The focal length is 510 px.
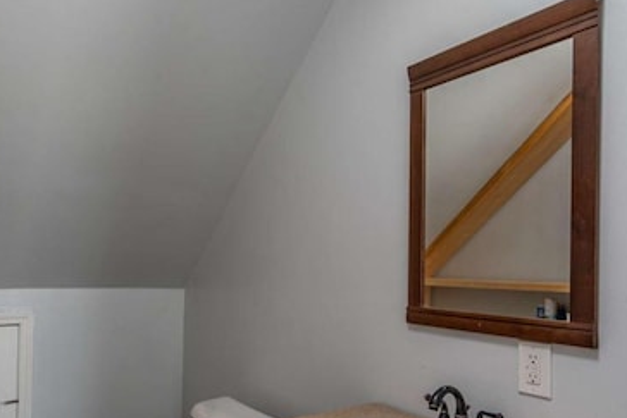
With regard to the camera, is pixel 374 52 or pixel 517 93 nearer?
pixel 517 93

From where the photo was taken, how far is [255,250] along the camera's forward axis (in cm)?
224

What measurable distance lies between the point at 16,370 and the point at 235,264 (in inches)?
45.3

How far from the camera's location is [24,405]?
2283 millimetres

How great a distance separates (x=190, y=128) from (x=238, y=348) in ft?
3.33

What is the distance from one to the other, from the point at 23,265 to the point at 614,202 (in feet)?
7.39

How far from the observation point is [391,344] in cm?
156

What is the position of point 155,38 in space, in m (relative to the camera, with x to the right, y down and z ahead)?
(-0.54, -0.57, 1.75)

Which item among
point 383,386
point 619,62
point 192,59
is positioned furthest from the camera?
point 192,59

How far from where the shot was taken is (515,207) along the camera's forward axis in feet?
4.36

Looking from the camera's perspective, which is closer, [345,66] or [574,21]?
[574,21]

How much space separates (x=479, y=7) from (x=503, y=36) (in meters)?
0.14

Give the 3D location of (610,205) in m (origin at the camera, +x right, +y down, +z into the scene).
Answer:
(0.62, 0.00, 1.12)

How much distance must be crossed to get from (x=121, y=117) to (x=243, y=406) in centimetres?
122

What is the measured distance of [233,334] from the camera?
2354mm

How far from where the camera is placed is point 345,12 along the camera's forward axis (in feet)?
6.06

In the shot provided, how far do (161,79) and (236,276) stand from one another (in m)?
0.96

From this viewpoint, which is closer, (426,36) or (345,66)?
(426,36)

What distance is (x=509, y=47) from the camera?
51.9 inches

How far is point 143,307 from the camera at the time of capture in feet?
8.80

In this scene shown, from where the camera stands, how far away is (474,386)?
132 cm

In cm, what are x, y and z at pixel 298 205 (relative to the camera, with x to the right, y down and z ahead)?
(-6, -1, 199)

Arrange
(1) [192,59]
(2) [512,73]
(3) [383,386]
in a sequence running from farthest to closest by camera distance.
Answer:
(1) [192,59], (3) [383,386], (2) [512,73]
